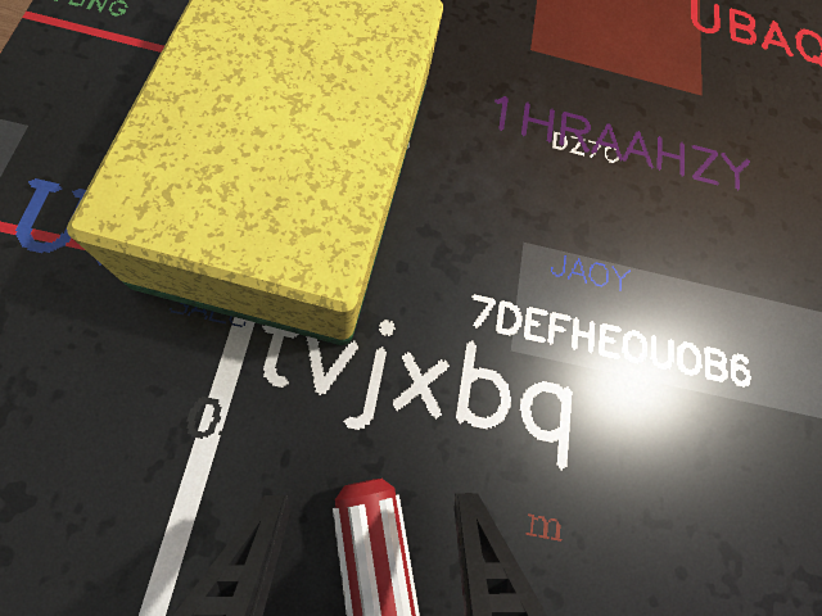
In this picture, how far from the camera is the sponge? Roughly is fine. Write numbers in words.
One hundred twenty-seven millimetres
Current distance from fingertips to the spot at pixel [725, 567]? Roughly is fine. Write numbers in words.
One hundred sixteen millimetres
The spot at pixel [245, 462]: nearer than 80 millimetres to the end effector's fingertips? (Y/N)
Y
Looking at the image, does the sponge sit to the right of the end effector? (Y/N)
N
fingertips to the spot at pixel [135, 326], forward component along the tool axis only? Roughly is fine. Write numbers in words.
Forty-eight millimetres
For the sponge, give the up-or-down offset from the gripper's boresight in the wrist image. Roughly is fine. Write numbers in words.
Up by sixty-seven millimetres
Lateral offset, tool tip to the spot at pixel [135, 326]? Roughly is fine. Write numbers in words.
Left by seventy-three millimetres
